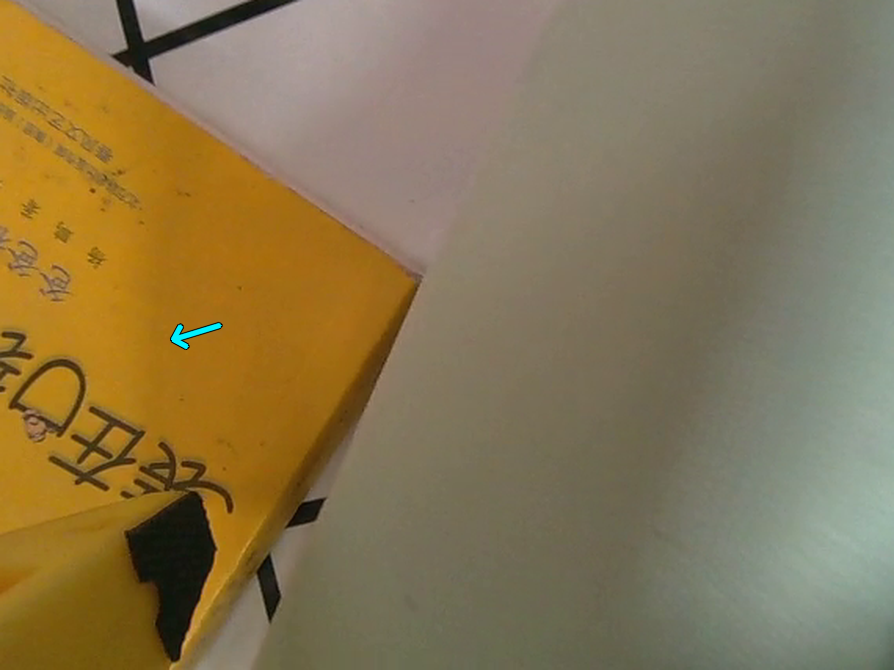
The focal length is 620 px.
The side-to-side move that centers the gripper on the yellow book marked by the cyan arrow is 6.1cm left.
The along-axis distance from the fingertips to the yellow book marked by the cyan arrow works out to 2.8cm.
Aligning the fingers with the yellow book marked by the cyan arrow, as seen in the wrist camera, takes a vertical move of 1.6cm up.
